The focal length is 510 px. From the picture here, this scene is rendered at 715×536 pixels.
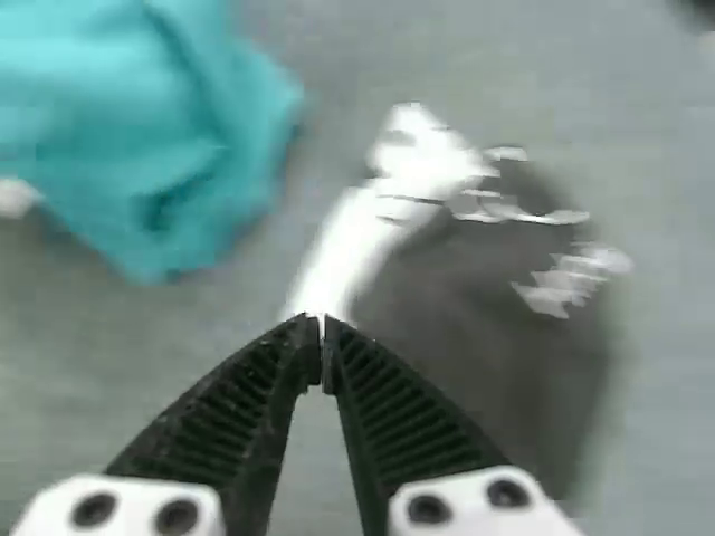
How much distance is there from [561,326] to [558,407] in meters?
0.045

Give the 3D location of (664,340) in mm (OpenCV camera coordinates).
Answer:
(221, 55, 360)

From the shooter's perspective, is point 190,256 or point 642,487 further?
point 642,487

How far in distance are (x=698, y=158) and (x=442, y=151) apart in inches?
8.18

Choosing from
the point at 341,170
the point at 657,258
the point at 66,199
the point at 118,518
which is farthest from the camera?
the point at 657,258

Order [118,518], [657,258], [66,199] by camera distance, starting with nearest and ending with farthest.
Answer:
[118,518]
[66,199]
[657,258]

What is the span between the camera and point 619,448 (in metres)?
0.353

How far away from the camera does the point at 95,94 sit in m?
0.227

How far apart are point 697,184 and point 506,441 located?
236 mm

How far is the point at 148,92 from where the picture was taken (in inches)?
9.21

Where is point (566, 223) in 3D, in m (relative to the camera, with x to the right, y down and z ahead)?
(0.123, -0.022, 0.290)

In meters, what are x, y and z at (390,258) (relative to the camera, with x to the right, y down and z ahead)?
(0.021, -0.002, 0.271)

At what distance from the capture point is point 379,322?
0.854 ft

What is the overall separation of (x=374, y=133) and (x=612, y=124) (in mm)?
168

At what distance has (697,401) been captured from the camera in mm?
372

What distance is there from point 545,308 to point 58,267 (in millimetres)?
252

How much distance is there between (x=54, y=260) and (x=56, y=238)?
11 mm

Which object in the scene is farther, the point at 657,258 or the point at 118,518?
the point at 657,258

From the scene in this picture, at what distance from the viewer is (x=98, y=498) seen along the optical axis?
0.074 meters

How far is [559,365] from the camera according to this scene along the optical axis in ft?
0.925

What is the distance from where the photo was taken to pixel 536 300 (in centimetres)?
28.0

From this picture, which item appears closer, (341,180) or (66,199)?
(66,199)

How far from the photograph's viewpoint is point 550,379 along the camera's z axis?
281 mm
